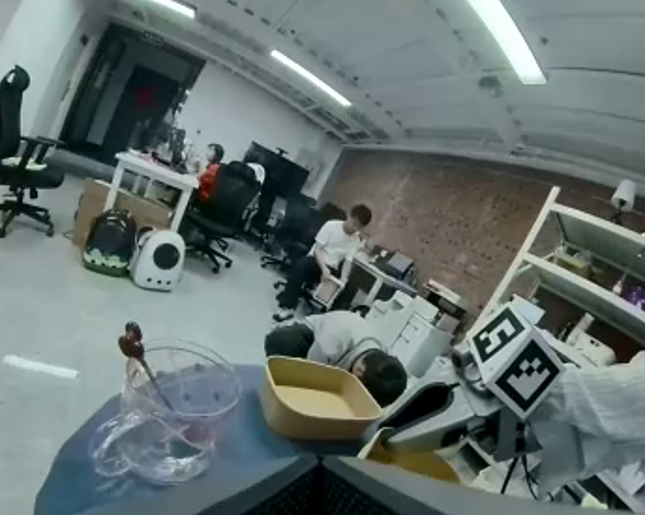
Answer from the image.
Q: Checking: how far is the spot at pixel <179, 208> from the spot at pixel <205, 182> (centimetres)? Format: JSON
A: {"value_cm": 128}
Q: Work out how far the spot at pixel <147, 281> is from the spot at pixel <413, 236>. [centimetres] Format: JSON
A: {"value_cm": 294}
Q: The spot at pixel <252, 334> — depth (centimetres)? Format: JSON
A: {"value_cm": 187}
